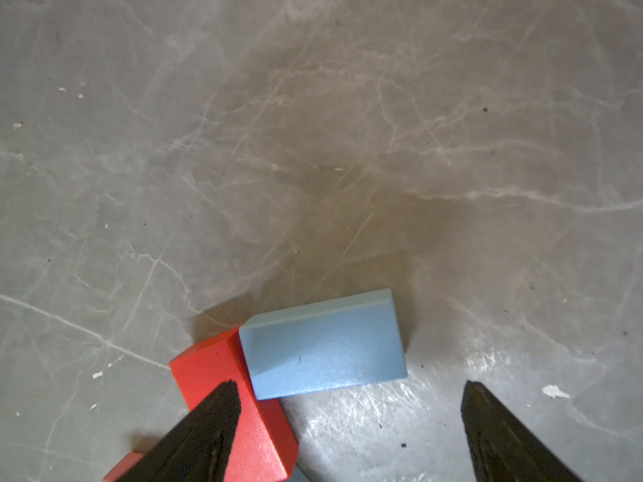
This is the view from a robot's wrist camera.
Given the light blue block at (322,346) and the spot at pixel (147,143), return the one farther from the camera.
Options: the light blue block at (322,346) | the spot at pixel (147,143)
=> the spot at pixel (147,143)
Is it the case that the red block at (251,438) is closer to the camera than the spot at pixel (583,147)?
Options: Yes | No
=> No
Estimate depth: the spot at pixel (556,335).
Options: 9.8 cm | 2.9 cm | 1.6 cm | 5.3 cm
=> 9.8 cm
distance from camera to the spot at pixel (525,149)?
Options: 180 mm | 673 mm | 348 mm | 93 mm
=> 93 mm
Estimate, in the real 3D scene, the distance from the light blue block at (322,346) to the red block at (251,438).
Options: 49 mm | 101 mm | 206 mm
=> 49 mm
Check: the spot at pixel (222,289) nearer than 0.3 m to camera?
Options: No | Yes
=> Yes
